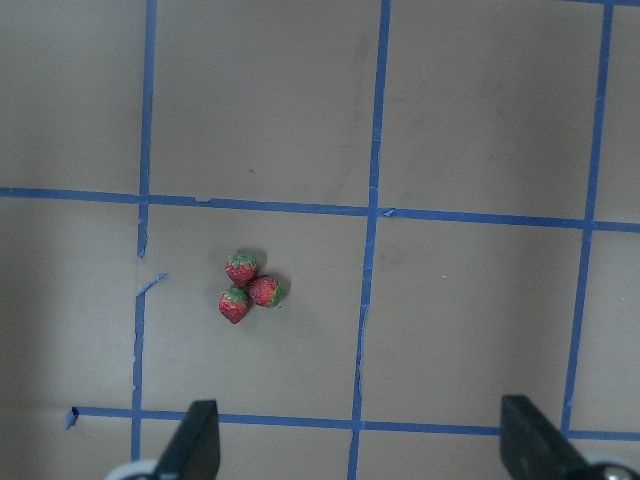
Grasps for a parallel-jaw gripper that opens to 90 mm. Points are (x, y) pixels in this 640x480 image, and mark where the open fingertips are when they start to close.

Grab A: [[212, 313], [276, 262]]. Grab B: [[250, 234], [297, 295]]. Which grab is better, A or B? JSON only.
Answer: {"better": "A", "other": "slips"}

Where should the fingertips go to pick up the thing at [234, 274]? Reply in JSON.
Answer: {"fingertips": [[214, 265], [280, 315]]}

